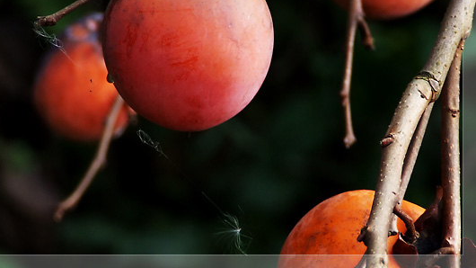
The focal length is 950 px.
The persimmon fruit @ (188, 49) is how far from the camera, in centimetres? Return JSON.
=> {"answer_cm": 35.5}
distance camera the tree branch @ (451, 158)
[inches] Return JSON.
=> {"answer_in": 14.2}
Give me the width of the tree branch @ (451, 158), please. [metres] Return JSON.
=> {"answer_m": 0.006}
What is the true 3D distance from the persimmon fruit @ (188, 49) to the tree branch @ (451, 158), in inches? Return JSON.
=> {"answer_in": 4.3}
